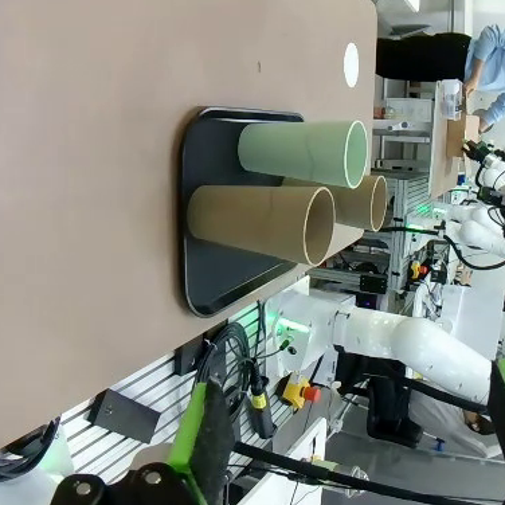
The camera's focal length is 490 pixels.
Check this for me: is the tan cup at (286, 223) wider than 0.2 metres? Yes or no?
no

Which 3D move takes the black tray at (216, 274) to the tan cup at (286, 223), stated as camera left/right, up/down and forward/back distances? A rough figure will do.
0.10 metres right, 0.06 metres up and 0.14 metres back

